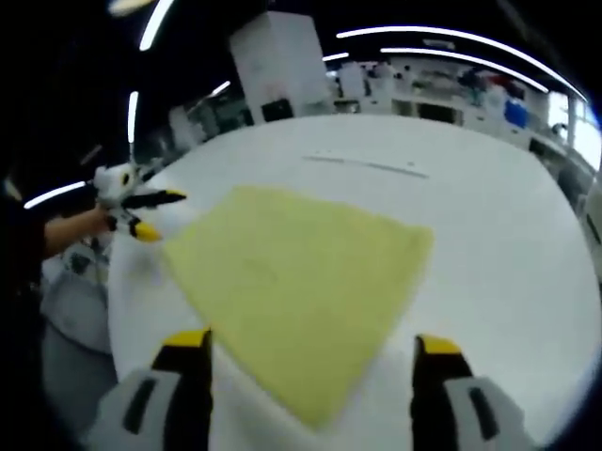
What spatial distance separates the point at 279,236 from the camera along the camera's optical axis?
0.242m

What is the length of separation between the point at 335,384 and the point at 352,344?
34mm

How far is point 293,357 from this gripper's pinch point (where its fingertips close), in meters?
0.044

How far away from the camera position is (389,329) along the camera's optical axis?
0.433 ft

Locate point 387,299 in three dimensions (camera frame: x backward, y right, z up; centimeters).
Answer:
(-15.0, 6.5, -4.8)

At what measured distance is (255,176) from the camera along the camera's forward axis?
424mm

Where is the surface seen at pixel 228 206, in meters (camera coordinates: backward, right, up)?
(-0.346, -0.151, 0.067)

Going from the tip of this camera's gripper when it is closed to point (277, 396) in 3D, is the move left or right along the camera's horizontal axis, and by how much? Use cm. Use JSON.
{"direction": "left", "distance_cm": 3.5}

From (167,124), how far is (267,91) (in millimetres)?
3365

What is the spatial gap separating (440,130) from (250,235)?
615 mm

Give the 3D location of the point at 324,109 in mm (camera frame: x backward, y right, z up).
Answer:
(-2224, 206, 1783)

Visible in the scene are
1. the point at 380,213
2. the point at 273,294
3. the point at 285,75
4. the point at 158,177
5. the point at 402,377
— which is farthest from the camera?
the point at 285,75

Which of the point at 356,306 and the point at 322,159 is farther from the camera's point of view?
the point at 322,159

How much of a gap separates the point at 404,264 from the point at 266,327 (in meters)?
0.139

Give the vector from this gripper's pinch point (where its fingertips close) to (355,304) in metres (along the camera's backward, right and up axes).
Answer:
(-0.028, 0.027, 0.003)

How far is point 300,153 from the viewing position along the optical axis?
45.7 centimetres

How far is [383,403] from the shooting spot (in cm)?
9.4

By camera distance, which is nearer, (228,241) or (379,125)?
(228,241)

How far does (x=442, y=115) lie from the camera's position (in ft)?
6.175

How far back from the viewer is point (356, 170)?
32.4cm

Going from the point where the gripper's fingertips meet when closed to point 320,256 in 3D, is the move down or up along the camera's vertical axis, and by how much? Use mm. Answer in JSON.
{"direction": "up", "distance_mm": 40}

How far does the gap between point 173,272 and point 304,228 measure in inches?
8.35

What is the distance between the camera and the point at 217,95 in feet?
11.910

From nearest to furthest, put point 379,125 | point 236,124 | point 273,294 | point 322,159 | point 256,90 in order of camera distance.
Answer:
point 273,294
point 322,159
point 379,125
point 256,90
point 236,124

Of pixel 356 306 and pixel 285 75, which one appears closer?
pixel 356 306

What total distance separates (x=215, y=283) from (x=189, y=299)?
0.044 meters

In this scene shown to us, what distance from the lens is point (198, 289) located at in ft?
0.698
